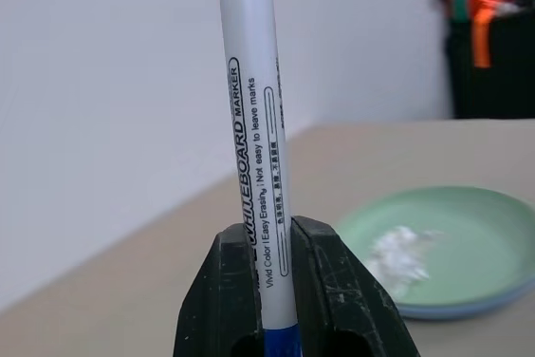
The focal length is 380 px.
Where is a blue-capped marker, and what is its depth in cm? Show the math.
Location: (255, 152)
Opposite edges: (239, 184), (285, 180)
Apparent span = sqrt((285 - 239)^2 + (184 - 180)^2) = 46 px
True span: about 1.1 cm
Distance from the camera = focal length * true span / apparent span = 380 * 1.1 / 46 = 9.1 cm
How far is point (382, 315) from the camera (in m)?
0.06
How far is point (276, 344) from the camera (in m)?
0.09
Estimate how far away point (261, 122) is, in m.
0.08
